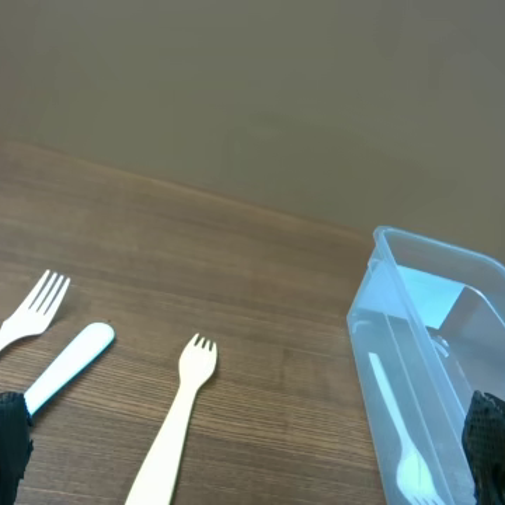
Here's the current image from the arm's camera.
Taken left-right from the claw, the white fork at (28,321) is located 15.9 centimeters left.
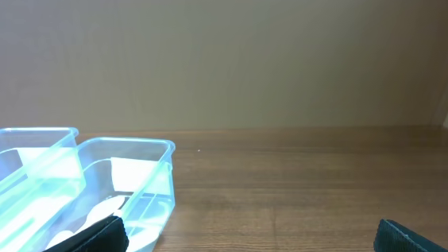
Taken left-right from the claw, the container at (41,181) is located 27.3 centimeters left.
